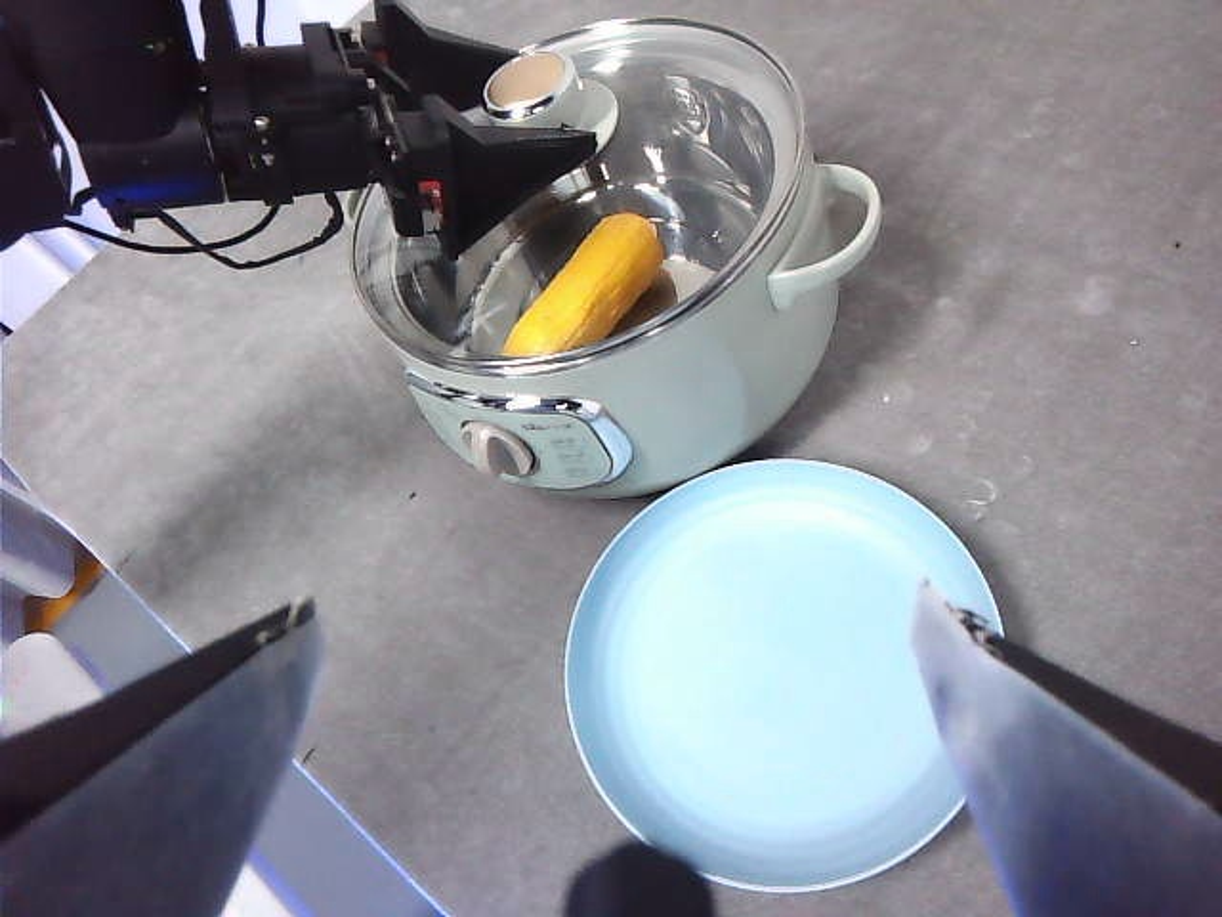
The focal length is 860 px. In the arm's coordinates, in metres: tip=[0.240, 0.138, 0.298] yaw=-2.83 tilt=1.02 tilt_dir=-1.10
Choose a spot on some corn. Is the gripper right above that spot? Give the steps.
Corn: at (585, 283)
Going straight down, the gripper lands at: (790, 913)
Error right in the image ≈ -0.070 m
Error up in the image ≈ 0.288 m
Image right, in the arm's axes = (cos(yaw), sin(yaw)) = (cos(-2.83), sin(-2.83)) = (-0.952, -0.307)
Image up, in the arm's axes = (-sin(yaw), cos(yaw)) = (0.307, -0.952)
Move = error right × image right + error up × image up = -0.070 × (-0.952, -0.307) + 0.288 × (0.307, -0.952) = (0.155, -0.253) m
Goal = tip + move = (0.240, 0.138) + (0.155, -0.253) = (0.395, -0.115) m
Distance to move = √(0.155² + (-0.253)²) = 0.297 m
Lined up (within 0.02 m)? 0.297 ≥ 0.02, so no
